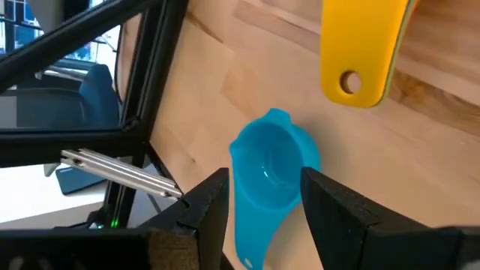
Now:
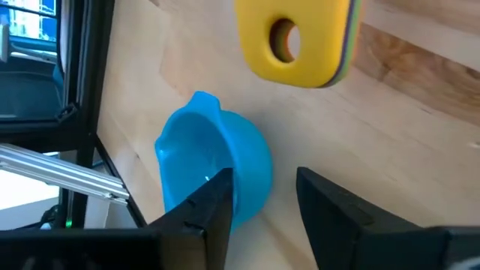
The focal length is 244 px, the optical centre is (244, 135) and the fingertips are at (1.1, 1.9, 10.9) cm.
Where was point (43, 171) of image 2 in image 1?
[113, 171]
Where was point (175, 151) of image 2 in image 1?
[247, 151]
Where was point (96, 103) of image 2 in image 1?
[152, 117]
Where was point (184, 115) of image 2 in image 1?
[260, 124]
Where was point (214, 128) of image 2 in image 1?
[286, 134]
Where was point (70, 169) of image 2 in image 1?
[133, 171]
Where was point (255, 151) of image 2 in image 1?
[313, 149]
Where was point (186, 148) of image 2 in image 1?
[256, 149]
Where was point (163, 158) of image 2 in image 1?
[238, 156]
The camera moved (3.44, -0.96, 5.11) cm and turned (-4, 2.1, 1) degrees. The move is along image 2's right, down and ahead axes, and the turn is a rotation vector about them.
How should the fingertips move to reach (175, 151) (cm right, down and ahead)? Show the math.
Same point in image 1: (247, 151)
Lens distortion: small
Without the rotation = (247, 151) rotated by (4, -2.1, -1) degrees = (238, 134)
Parallax in x = 238 − 175 = 63 px
Pixels from centre = 238 − 244 = -6 px
Depth = (focal length × move right − pixels from centre × move ahead) / parallax = (244 × 3.44 − (-6) × 5.11) / 63 = (839.36 − (-30.66)) / 63 = 870.02 / 63 = 13.8 cm
Right of the camera = (x − centre x) × depth / focal length = (175 − 244) × 13.8 / 244 = -3.9 cm
Down from the camera = (y − centre y) × depth / focal length = (151 − 135) × 13.8 / 244 = 0.9 cm
Offset = (right, down, depth) − fingertips = (-3.9, 0.9, 13.8) − (1.1, 1.9, 10.9) = (-5.0, -1.0, 2.9) cm
Would the fingertips close on that exact spot? no
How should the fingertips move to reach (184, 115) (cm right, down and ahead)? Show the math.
Same point in image 1: (260, 124)
Lens distortion: small
Without the rotation = (260, 124) rotated by (4, -2.1, -1) degrees = (251, 107)
Parallax in x = 251 − 184 = 67 px
Pixels from centre = 251 − 244 = 7 px
Depth = (focal length × move right − pixels from centre × move ahead) / parallax = (244 × 3.44 − 7 × 5.11) / 67 = (839.36 − 35.77) / 67 = 803.59 / 67 = 12.0 cm
Right of the camera = (x − centre x) × depth / focal length = (184 − 244) × 12.0 / 244 = -3.0 cm
Down from the camera = (y − centre y) × depth / focal length = (115 − 135) × 12.0 / 244 = -1.0 cm
Offset = (right, down, depth) − fingertips = (-3.0, -1.0, 12.0) − (1.1, 1.9, 10.9) = (-4.1, -2.9, 1.1) cm
Would the fingertips close on that exact spot? no
